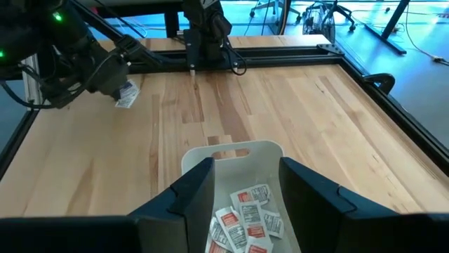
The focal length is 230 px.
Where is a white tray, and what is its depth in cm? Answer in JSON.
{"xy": [251, 169], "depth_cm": 35.4}
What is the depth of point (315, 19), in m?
2.451
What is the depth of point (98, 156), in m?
0.377
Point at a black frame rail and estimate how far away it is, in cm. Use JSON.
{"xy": [323, 55], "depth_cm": 64.2}
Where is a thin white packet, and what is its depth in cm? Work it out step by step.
Position in the image: (228, 217)
Opposite edges: (225, 234), (241, 226)
Apparent size = √((241 - 225)² + (234 - 226)²) = 18 px
Actual size ≈ 2.4 cm
Depth = focal length × actual size / apparent size = 230 × 2.4 / 18 = 30.7 cm
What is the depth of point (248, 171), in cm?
35.5
